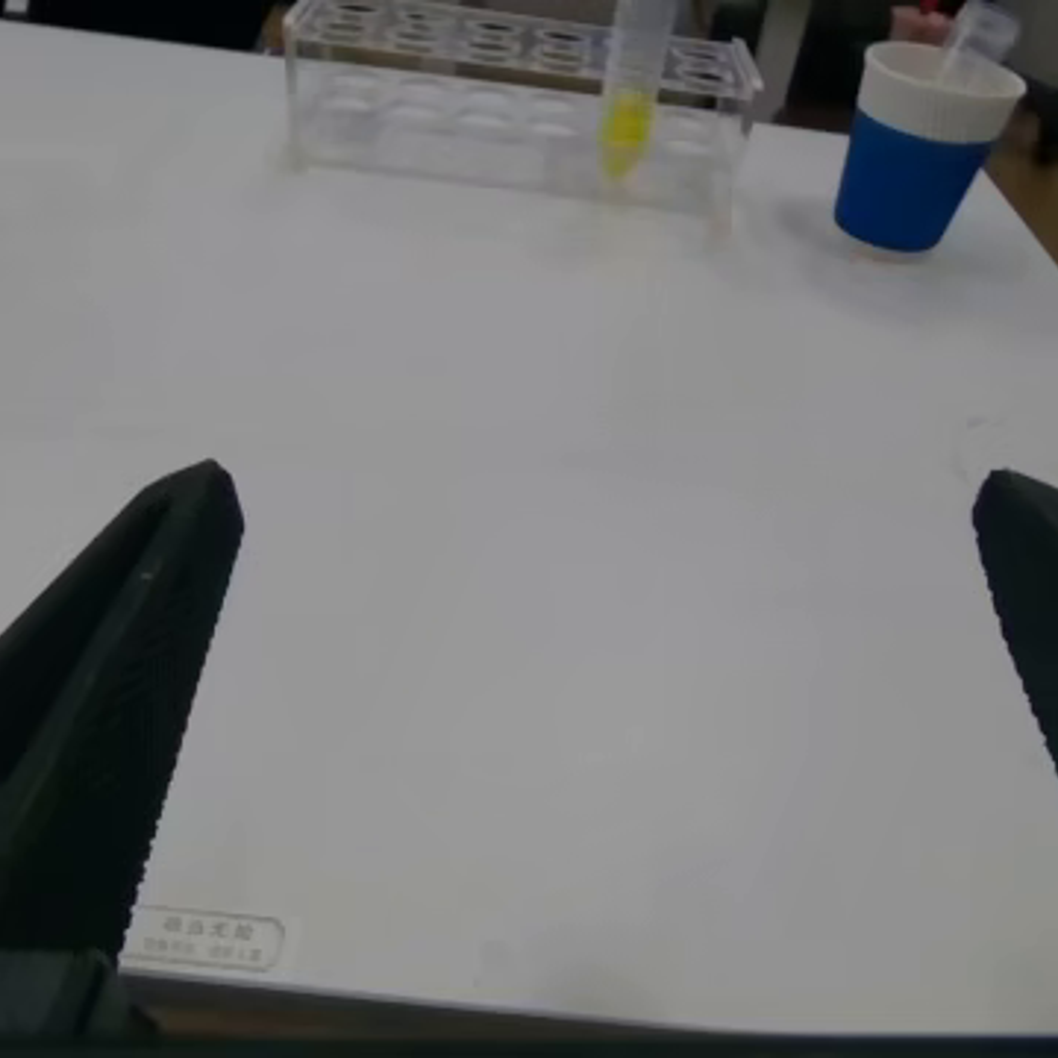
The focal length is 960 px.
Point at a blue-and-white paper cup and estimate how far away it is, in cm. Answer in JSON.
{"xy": [933, 113], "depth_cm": 44.5}
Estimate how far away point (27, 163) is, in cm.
47.9
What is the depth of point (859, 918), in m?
0.240
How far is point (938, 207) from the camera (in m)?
0.484
